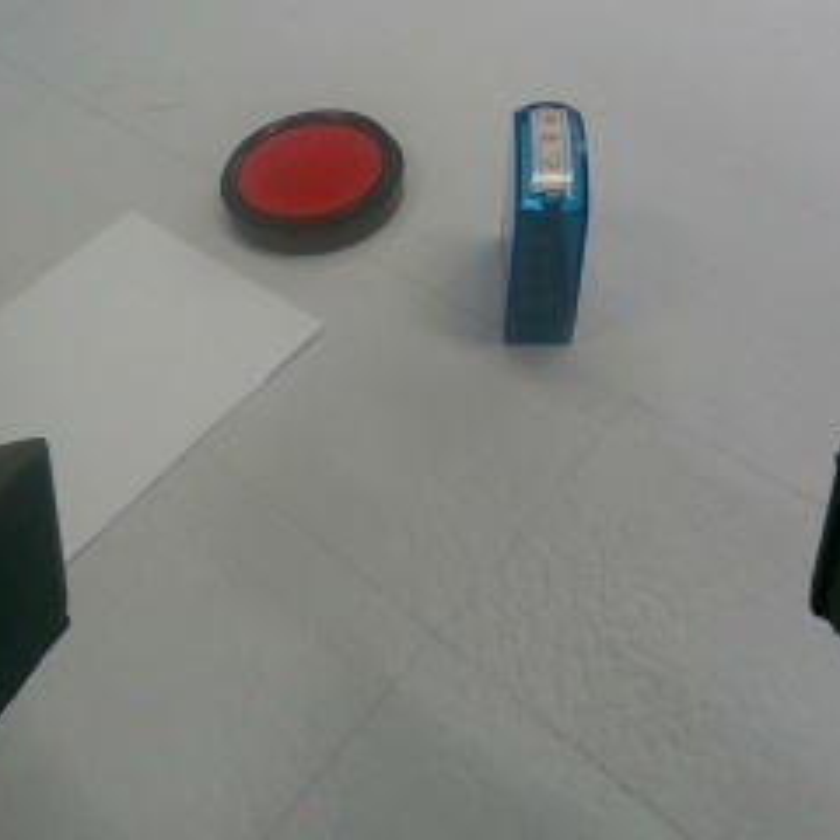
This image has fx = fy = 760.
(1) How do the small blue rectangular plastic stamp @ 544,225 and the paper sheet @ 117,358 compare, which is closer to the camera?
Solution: The small blue rectangular plastic stamp
